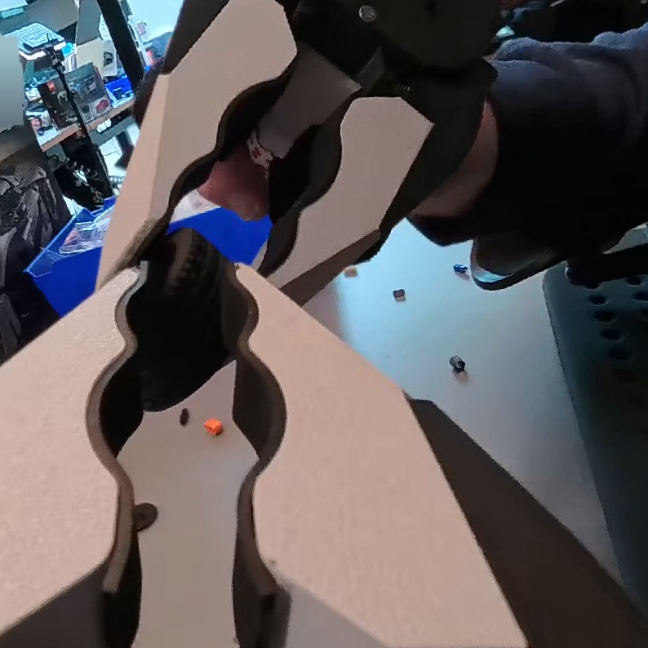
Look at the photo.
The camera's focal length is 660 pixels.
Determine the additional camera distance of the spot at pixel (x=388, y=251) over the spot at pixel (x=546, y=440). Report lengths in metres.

0.28 meters

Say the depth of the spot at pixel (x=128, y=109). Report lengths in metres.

3.75 meters

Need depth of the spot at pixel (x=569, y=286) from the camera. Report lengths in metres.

0.48 meters

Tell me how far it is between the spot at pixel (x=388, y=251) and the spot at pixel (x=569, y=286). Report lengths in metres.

0.21 meters

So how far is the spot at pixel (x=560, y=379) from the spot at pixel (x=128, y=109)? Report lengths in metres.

3.80 meters

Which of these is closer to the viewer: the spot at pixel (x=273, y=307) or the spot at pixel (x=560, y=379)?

the spot at pixel (x=273, y=307)

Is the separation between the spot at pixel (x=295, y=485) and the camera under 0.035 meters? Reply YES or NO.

NO

